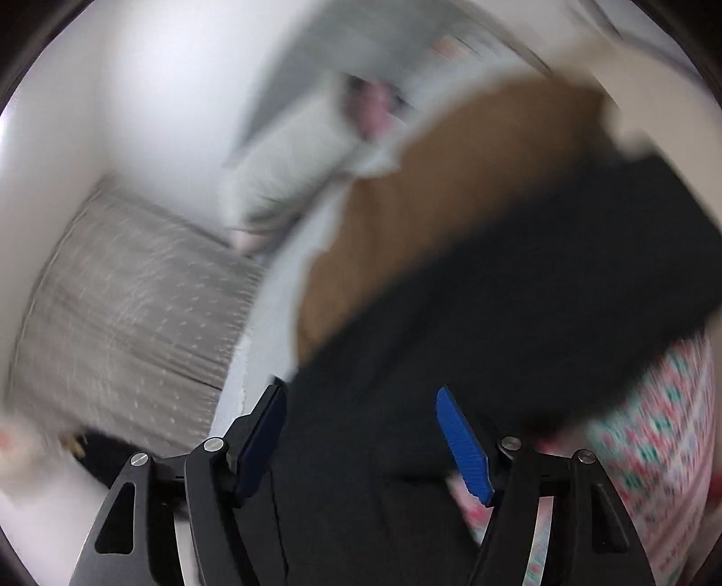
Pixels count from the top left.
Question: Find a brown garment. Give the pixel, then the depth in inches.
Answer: (451, 189), 9.5 inches

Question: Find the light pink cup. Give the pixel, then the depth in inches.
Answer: Not in frame

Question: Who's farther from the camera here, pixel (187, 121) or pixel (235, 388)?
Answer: Pixel (187, 121)

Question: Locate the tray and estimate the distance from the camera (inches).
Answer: Not in this picture

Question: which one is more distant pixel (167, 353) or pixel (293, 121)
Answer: Pixel (167, 353)

